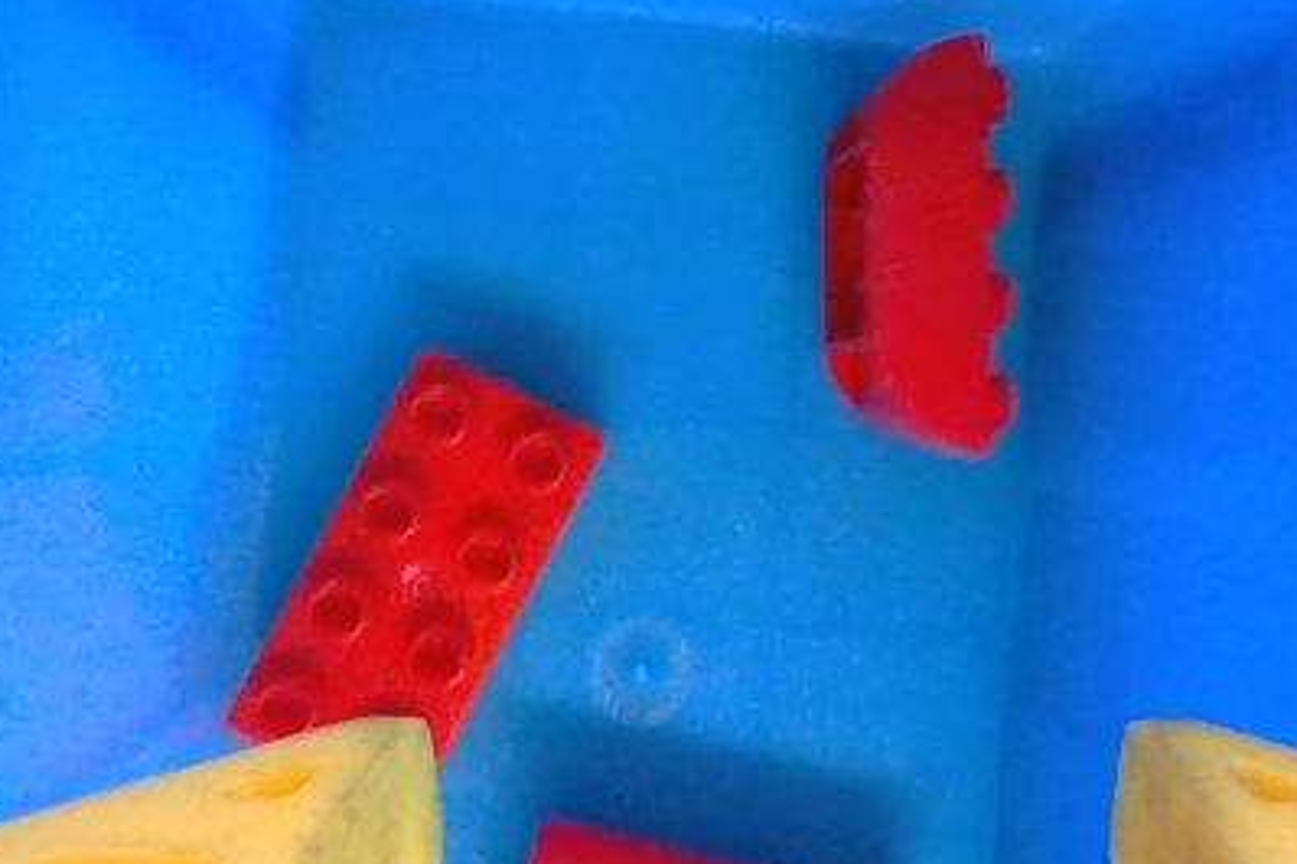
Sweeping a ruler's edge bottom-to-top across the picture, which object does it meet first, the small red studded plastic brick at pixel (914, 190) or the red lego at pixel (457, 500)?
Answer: The red lego.
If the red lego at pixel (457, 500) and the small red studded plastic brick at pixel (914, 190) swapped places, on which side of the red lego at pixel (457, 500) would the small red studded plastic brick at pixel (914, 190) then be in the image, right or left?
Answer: Left.
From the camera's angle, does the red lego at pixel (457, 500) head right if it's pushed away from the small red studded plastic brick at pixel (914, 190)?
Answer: No.
